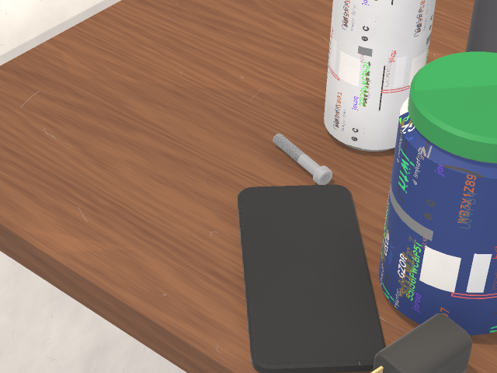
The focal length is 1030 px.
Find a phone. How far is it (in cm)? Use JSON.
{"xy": [307, 281], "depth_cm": 59.6}
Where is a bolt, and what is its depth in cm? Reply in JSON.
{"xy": [304, 160], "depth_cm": 68.3}
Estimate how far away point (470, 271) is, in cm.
53.9
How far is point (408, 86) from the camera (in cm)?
67.2
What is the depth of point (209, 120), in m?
0.732
